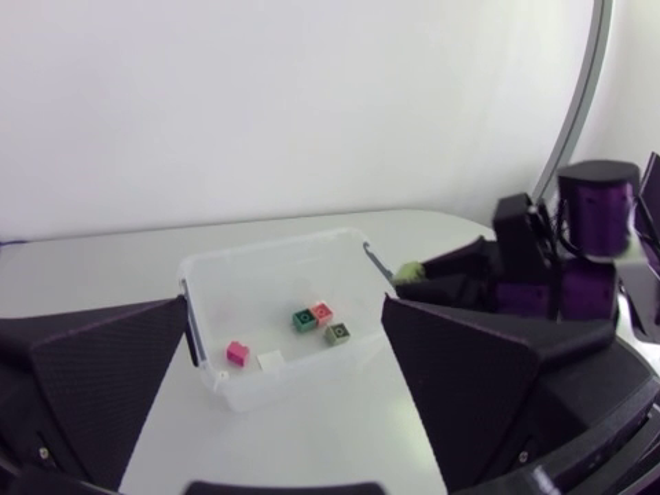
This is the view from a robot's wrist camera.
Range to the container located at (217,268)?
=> 15.7 inches
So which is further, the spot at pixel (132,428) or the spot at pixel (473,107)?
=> the spot at pixel (473,107)
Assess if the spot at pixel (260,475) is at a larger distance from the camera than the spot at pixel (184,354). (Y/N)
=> N
